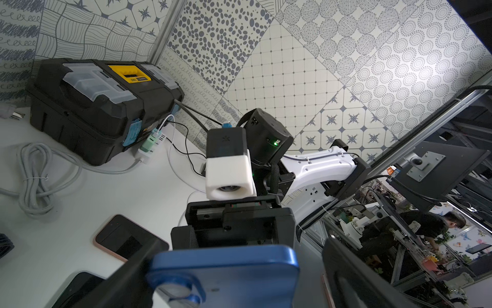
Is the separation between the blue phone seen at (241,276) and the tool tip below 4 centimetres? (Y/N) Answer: Y.
